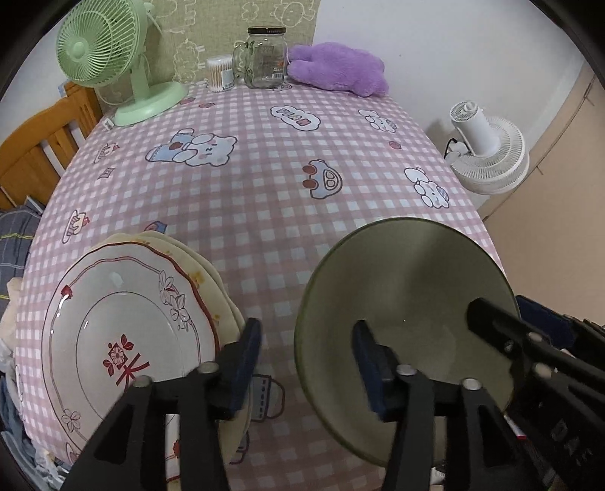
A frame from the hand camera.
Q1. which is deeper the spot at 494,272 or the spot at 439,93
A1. the spot at 439,93

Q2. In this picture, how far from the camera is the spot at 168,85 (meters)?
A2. roughly 0.326 m

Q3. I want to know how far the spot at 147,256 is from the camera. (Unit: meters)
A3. roughly 0.136 m

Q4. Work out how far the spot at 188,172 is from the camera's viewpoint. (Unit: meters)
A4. roughly 0.241 m

